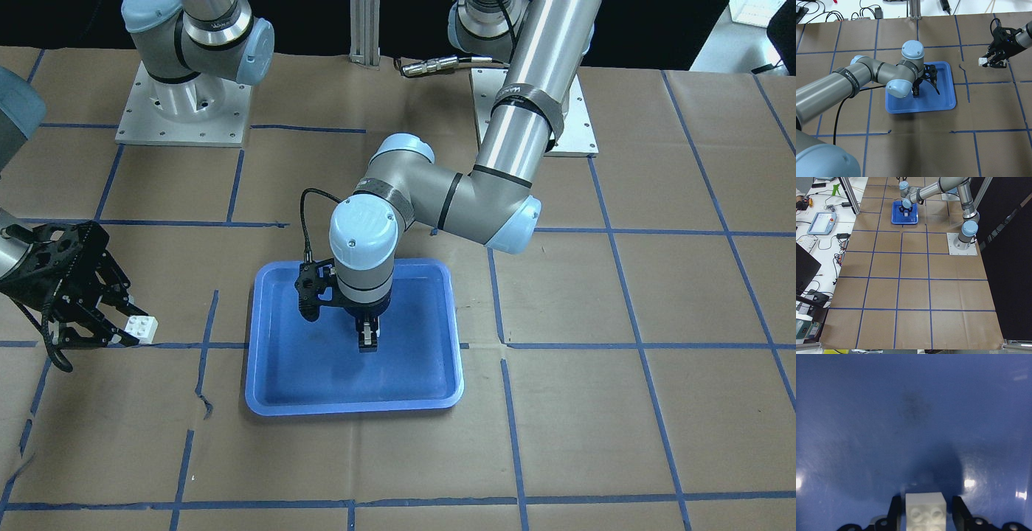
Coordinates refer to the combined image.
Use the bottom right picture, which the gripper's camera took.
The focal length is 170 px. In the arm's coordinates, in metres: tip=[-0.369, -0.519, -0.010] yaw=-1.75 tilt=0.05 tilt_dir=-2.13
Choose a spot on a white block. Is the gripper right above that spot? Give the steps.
White block: pixel (925, 500)
Going straight down, the gripper lands at: (928, 504)
Error right in the picture ≈ -0.003 m
Error up in the picture ≈ 0.013 m
Picture right, in the arm's axes = (cos(yaw), sin(yaw)) = (cos(-1.75), sin(-1.75)) = (-0.178, -0.984)
Picture up, in the arm's axes = (-sin(yaw), cos(yaw)) = (0.984, -0.178)
Move = error right × picture right + error up × picture up = -0.003 × (-0.178, -0.984) + 0.013 × (0.984, -0.178) = (0.013, 0.001) m
Target = tip + move = (-0.369, -0.519) + (0.013, 0.001) = (-0.356, -0.518) m
Length of the move = √(0.013² + 0.001²) = 0.013 m
Lined up (within 0.02 m)? 0.013 < 0.02, so yes
